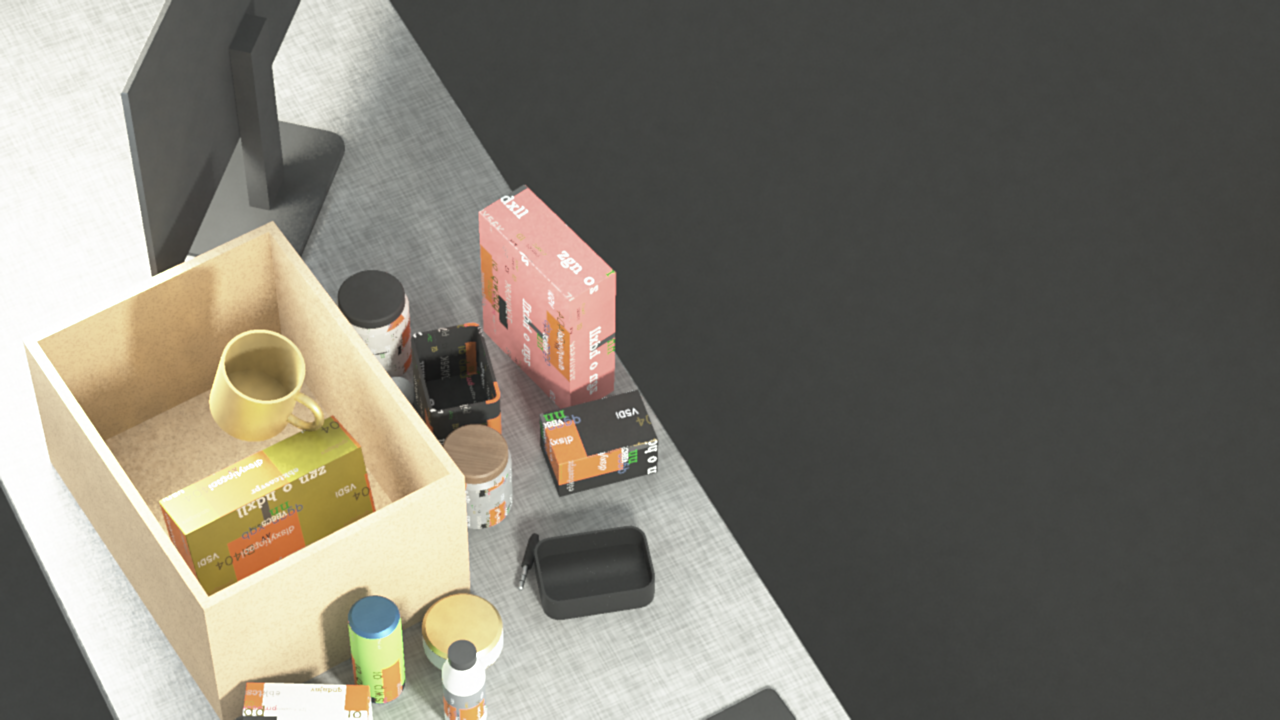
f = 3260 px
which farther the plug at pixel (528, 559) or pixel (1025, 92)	pixel (1025, 92)
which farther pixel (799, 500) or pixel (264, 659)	pixel (799, 500)
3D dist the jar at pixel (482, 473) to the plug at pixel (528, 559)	0.11 metres
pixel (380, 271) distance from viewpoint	3.62 metres
